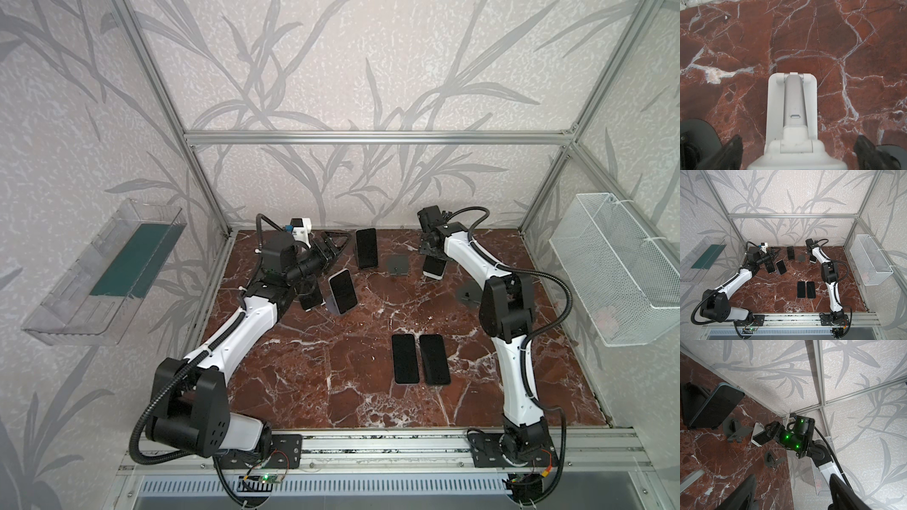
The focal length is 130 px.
**Question:** What's the approach-axis offset to the round-based grey empty stand near 681,148 from the fingertips? Measure in cm. Answer in a sentence.
**Answer:** The along-axis distance from the fingertips to the round-based grey empty stand near 681,148 works out to 4 cm.

**Question:** Do I correct left or right to get aligned with the round-based grey empty stand near 681,148? Answer in a sentence.
**Answer:** Relative to my fingers, the round-based grey empty stand near 681,148 is on my left.

**Question:** Are the gripper fingertips closer than 9 cm to the white folding phone stand near 792,98?
**Answer:** yes

**Question:** Based on the wrist camera, what up or down move of the end effector aligns it with the round-based grey empty stand near 681,148? Measure in cm. Answer in a sentence.
**Answer:** On the wrist cam picture, the round-based grey empty stand near 681,148 is away from where the fingers aim, vertically, by 6 cm down.

